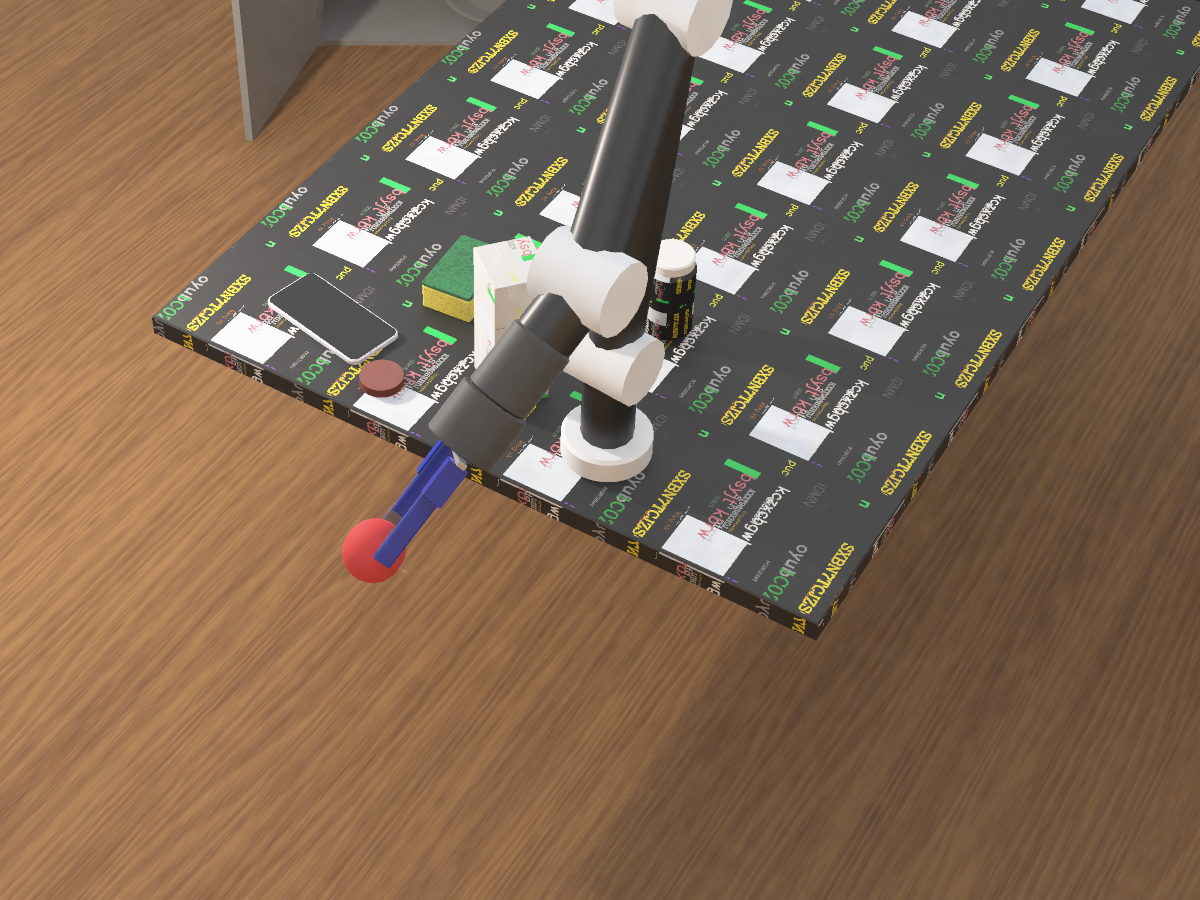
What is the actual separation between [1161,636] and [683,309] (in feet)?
3.417

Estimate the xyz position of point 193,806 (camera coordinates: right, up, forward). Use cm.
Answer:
(-54.9, -48.2, 293.0)

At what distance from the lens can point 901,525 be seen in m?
3.334

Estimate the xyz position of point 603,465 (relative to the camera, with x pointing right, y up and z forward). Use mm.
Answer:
(4, -17, 2444)

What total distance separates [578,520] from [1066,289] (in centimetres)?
157.2

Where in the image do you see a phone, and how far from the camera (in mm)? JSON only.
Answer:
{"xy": [333, 318], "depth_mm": 2632}

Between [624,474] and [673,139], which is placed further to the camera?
[624,474]

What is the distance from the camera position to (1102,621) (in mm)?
3214

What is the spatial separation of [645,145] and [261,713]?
49.81 inches

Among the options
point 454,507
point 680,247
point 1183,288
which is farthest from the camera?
point 1183,288

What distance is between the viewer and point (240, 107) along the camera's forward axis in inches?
157.68

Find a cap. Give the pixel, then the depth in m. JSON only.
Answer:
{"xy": [381, 378], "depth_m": 2.556}

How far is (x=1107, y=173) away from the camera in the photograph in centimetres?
289.6

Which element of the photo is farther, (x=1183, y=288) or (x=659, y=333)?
(x=1183, y=288)

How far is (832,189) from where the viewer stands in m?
2.852

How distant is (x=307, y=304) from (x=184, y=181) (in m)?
1.296

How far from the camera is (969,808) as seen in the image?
2972mm

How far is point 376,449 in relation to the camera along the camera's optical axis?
3407 mm

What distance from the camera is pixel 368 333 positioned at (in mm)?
2615
